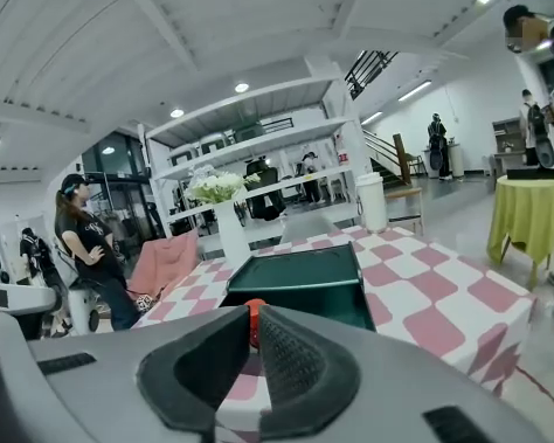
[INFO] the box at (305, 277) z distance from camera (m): 0.31
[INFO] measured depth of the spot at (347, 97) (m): 1.37
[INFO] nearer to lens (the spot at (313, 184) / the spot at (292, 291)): spot at (292, 291)
